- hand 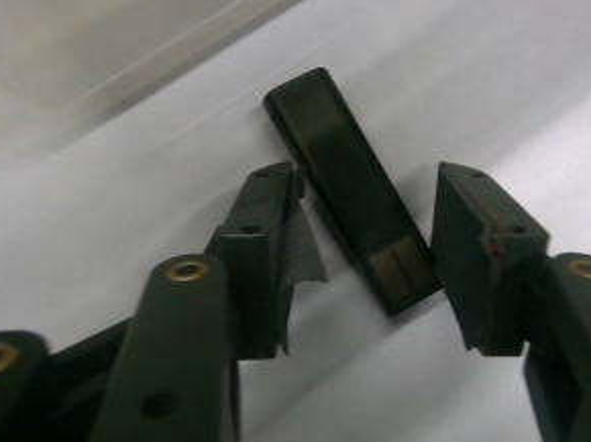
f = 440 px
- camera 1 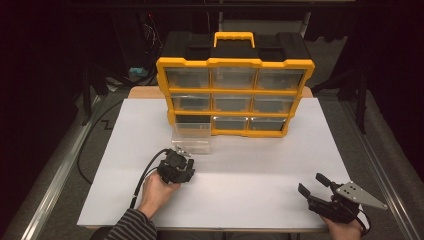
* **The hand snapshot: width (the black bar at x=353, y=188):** 1.7 centimeters
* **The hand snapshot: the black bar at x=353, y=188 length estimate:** 6.1 centimeters
